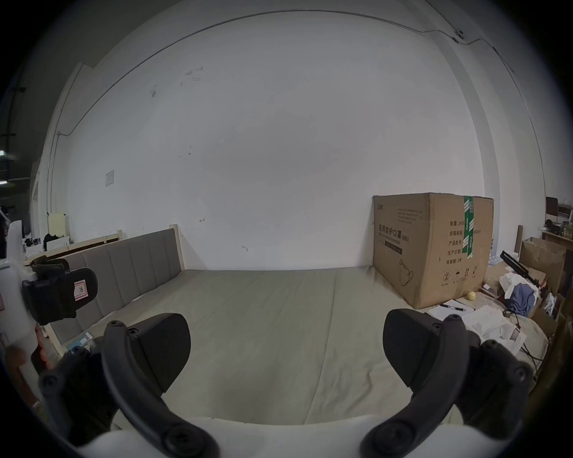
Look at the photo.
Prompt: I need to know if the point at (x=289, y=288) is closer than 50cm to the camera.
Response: no

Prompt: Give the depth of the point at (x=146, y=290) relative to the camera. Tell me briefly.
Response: Maybe 82.6cm.

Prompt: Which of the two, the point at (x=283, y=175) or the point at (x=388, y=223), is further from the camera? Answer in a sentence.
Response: The point at (x=283, y=175) is further away.

